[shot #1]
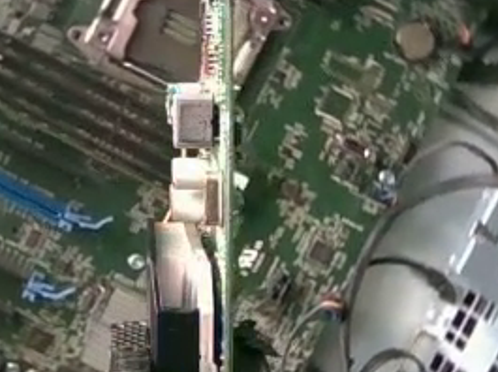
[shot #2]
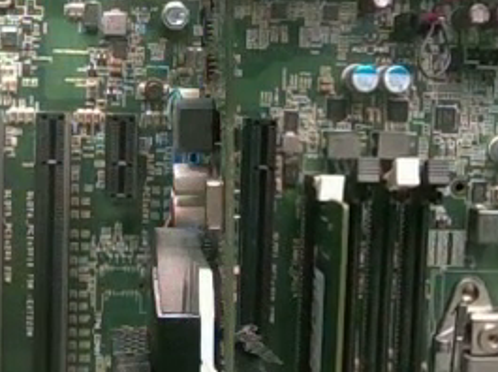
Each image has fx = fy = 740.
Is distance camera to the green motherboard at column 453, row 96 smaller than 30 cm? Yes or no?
Yes.
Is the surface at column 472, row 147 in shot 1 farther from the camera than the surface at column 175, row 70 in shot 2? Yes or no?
Yes.
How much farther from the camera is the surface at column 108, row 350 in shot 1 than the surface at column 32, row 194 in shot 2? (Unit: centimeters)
17.3 cm.
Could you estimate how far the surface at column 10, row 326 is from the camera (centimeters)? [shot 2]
22.2 cm.
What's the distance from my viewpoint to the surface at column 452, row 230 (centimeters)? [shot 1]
42.7 cm.
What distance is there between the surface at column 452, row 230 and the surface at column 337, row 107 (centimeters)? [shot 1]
9.5 cm.
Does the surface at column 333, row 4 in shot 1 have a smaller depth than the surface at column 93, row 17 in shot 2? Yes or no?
No.
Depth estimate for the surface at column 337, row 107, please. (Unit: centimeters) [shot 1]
40.1 cm.
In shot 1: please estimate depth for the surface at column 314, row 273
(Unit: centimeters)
40.9 cm.
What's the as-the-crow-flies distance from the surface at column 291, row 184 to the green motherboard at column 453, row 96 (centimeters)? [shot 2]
5.6 cm.
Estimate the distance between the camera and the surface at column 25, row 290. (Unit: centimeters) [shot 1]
37.6 cm.
